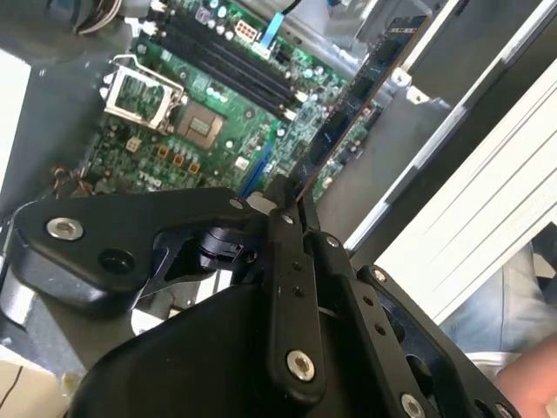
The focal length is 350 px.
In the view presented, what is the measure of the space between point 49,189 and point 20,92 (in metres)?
0.137

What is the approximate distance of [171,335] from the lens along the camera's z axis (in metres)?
0.064

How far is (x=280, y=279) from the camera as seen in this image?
8.3 cm

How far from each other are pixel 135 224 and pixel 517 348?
101.9cm

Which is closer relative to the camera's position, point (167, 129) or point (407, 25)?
point (407, 25)

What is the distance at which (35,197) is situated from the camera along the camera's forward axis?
303 mm

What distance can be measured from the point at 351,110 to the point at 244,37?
0.223m

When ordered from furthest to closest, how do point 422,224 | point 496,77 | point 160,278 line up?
point 422,224, point 496,77, point 160,278

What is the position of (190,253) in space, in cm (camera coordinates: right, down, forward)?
(-2.7, 1.4, 10.5)

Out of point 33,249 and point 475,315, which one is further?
point 475,315

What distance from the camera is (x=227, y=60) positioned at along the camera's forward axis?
0.331 m

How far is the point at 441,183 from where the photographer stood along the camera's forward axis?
0.230 meters

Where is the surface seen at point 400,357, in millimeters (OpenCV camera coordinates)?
(27, 33, 75)

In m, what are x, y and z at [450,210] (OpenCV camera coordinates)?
(0.219, 0.002, 0.434)

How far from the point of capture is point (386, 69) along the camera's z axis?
129mm

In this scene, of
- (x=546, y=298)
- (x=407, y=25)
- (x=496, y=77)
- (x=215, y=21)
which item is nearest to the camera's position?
(x=407, y=25)

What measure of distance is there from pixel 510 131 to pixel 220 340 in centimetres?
44.0

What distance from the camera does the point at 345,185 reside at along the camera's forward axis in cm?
37.0

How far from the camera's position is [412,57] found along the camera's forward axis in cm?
34.4

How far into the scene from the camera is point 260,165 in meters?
0.380

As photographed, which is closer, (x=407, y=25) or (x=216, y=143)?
(x=407, y=25)

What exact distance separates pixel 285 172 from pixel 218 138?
84mm

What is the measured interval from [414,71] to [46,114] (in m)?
0.328
